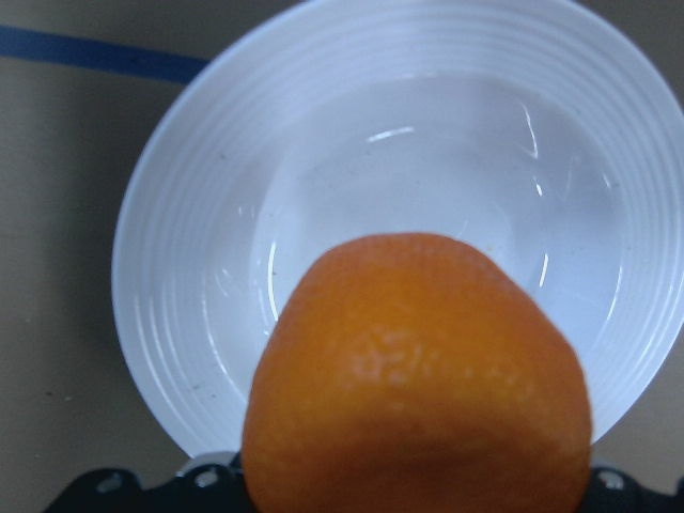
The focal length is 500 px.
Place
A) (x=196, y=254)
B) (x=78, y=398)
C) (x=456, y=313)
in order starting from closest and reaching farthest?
(x=456, y=313) → (x=196, y=254) → (x=78, y=398)

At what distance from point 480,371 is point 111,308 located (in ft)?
0.533

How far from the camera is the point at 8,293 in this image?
0.204 metres

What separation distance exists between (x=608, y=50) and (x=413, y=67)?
0.220ft

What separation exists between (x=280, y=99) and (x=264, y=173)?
0.026 meters

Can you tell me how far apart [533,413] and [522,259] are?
115mm

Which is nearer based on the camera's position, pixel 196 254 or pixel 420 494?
pixel 420 494

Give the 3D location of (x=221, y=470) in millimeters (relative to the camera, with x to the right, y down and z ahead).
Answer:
(-27, 47, 109)

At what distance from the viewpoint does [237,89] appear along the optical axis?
15.6 centimetres

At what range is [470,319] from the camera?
0.421ft

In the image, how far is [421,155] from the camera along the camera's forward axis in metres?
0.192

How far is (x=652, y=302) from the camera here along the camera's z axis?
0.695 feet

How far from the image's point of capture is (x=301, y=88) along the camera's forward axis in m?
0.161

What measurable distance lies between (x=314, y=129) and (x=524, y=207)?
0.097 meters

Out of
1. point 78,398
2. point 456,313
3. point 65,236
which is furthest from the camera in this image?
point 78,398

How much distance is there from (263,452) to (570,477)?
68 millimetres

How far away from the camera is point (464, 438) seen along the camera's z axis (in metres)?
0.108

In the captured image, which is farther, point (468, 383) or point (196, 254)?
point (196, 254)

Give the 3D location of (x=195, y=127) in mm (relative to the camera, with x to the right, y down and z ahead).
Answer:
(-48, -42, 158)

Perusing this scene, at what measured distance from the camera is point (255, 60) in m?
0.153

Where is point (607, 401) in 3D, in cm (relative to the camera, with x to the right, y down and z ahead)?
(11.9, 6.5, 22.4)

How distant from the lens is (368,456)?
0.355 ft

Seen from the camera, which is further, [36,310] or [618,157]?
[36,310]
